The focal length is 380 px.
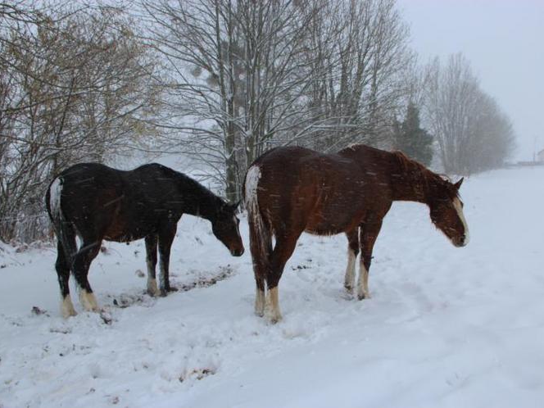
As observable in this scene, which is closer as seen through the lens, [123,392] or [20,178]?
[123,392]

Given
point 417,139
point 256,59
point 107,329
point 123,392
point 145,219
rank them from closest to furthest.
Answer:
point 123,392, point 107,329, point 145,219, point 256,59, point 417,139

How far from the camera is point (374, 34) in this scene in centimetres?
1436

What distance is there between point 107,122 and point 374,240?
253 inches

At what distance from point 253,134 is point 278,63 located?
2495 millimetres

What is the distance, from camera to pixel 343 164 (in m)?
4.44

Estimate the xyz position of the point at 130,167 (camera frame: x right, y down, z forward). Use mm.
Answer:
(-4541, -1171, 12169)

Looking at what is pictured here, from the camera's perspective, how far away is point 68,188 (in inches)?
160

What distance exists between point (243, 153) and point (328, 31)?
5122mm

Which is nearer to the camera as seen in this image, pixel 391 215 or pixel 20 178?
pixel 20 178

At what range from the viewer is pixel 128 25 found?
712 centimetres

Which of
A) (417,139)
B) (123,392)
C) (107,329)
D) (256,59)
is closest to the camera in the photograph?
(123,392)

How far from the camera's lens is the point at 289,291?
4876 millimetres

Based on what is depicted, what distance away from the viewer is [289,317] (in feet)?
13.1

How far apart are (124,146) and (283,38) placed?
18.3 ft

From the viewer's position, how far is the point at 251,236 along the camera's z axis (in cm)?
409

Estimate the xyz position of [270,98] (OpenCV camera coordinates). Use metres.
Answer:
(-0.03, -3.19, 11.41)

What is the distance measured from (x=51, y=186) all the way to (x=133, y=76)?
458cm

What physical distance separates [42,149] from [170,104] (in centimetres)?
430

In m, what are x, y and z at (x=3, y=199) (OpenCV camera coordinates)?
(-5.59, -0.09, 7.93)

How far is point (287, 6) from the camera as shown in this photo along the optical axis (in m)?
10.8

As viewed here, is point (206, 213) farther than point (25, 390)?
Yes

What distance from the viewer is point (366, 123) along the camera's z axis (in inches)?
488
